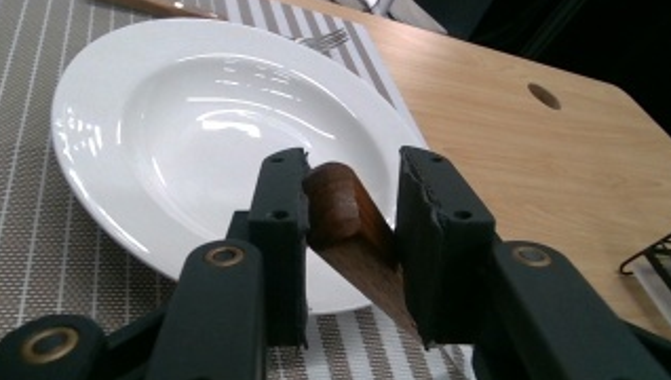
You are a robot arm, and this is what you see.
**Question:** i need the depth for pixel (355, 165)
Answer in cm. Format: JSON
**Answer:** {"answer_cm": 29.7}

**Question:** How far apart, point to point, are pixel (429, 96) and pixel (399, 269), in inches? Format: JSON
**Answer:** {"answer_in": 14.2}

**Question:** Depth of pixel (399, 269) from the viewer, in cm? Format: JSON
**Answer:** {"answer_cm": 10.9}

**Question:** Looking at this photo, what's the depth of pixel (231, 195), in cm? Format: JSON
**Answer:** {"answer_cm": 24.8}

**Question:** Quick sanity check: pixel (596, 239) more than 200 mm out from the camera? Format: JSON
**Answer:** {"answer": true}

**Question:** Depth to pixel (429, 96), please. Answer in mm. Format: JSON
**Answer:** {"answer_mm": 444}

